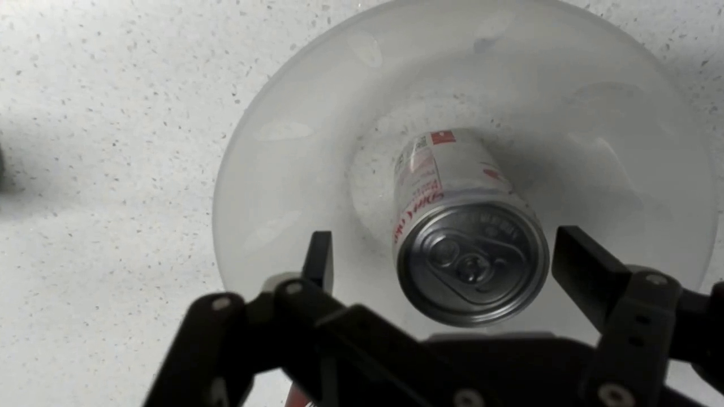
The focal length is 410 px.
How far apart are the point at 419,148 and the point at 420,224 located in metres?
0.068

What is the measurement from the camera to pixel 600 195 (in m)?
0.221

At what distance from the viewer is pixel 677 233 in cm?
18.4

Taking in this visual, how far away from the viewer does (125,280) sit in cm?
30.0

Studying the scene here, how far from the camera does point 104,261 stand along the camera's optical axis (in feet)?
0.968

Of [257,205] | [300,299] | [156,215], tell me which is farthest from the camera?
[156,215]

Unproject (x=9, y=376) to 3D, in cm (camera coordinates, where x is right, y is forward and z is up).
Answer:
(-30.1, 34.8, -15.0)

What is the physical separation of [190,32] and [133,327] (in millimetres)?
225

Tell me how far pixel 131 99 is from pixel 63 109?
0.046 m

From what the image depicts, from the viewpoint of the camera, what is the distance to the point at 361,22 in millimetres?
172

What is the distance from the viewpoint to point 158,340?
12.58 inches

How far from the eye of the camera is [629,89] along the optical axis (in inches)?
6.26

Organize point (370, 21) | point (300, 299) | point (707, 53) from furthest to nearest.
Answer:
point (707, 53) > point (370, 21) > point (300, 299)

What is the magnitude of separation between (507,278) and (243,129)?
121 millimetres

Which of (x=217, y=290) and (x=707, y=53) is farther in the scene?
(x=217, y=290)

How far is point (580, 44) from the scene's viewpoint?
14.7 centimetres

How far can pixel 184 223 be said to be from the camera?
0.278 meters

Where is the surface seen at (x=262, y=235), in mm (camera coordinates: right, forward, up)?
(-49, 196, -17)

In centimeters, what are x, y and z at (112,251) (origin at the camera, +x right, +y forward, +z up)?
(-17.9, 29.1, -3.7)

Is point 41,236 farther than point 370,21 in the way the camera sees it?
Yes

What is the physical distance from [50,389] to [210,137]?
0.281m

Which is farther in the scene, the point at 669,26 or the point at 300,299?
the point at 669,26

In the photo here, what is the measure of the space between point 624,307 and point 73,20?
0.959 feet
